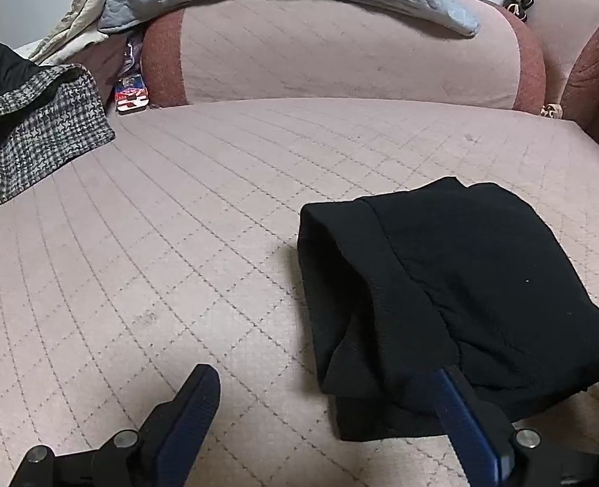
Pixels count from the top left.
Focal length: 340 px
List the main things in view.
Folded black cloth, quilted pink surface, pink cushions, checked fabric, gripper fingers
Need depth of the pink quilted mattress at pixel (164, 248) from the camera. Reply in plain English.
The pink quilted mattress at pixel (164, 248) sits about 268 millimeters away.
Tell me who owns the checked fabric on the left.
Can't tell from the photo
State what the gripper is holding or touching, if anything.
The gripper's fingers are open and not holding anything, though one overlaps the edge of the black cloth in view, so whether it touches it is unclear.
